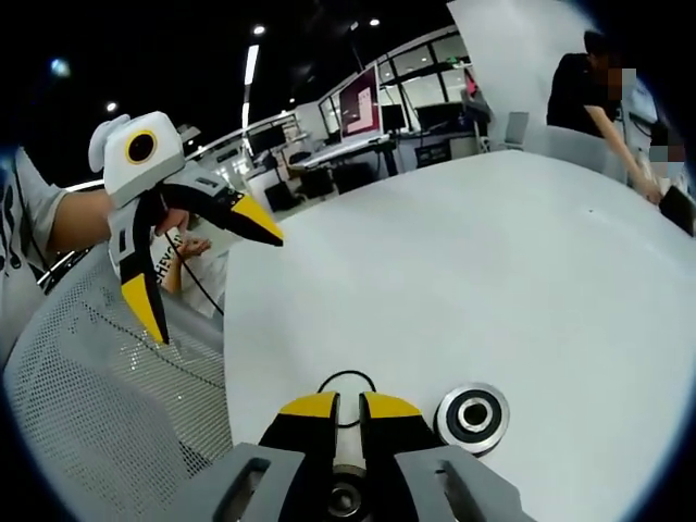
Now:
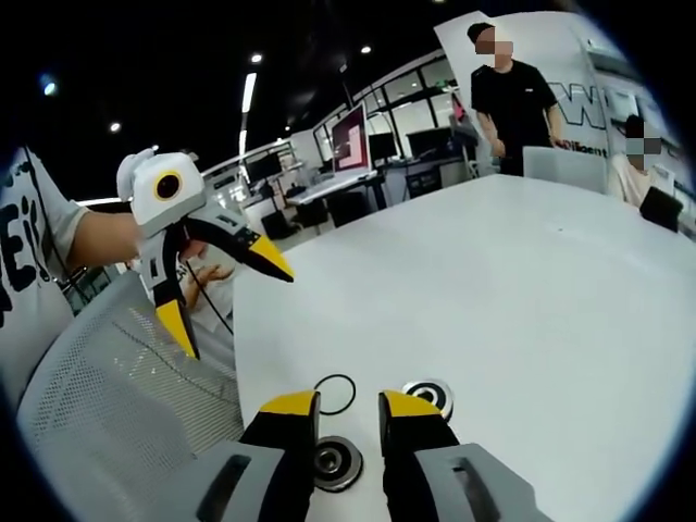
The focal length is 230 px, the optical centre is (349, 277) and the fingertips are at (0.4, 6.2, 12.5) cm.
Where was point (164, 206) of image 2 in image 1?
[137, 170]
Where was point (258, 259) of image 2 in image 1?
[242, 221]
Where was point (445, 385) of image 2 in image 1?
[499, 394]
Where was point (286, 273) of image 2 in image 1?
[275, 236]
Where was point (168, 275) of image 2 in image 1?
[136, 247]
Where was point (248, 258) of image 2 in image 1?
[231, 221]
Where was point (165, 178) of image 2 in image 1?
[138, 139]
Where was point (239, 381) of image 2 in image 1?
[226, 365]
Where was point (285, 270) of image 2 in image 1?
[274, 232]
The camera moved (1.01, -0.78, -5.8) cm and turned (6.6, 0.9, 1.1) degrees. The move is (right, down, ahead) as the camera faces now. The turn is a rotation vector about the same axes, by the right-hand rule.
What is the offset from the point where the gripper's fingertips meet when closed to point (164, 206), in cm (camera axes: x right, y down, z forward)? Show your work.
Same point in image 1: (137, 170)
Lens distortion: too large to triangulate
Depth ≈ 14.7 cm
Right of the camera ≈ -16.3 cm
Down from the camera ≈ -6.3 cm
Offset = (right, down, depth) − fingertips = (-16.3, -6.3, 14.7) − (0.4, 6.2, 12.5) = (-16.7, -12.5, 2.2) cm
Between the fingers? no
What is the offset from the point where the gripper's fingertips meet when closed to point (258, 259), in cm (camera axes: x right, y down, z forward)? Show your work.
Same point in image 1: (242, 221)
Lens distortion: too large to triangulate
Depth ≈ 18.3 cm
Right of the camera ≈ -7.7 cm
Down from the camera ≈ -1.5 cm
Offset = (right, down, depth) − fingertips = (-7.7, -1.5, 18.3) − (0.4, 6.2, 12.5) = (-8.1, -7.7, 5.8) cm
Between the fingers? no
